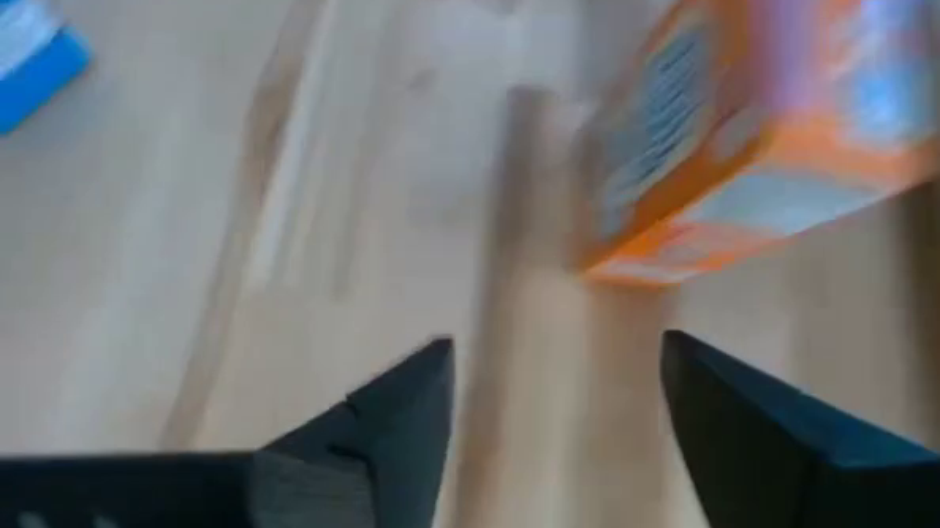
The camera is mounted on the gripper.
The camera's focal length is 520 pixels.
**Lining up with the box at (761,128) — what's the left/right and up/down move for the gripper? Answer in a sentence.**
You'd go 1.7 in to the right and 1.7 in up.

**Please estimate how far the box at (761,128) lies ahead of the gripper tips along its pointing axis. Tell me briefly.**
Something like 0.7 in.

